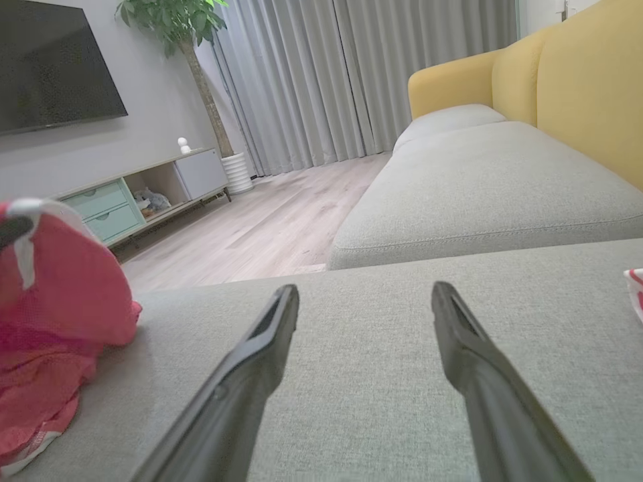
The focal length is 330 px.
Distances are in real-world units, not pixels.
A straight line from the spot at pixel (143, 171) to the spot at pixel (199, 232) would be 2.6 ft long.
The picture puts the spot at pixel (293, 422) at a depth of 0.7 ft.
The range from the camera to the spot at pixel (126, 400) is 0.9 ft.
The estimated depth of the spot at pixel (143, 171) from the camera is 9.1 ft.
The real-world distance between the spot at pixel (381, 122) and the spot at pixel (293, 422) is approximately 11.7 ft.
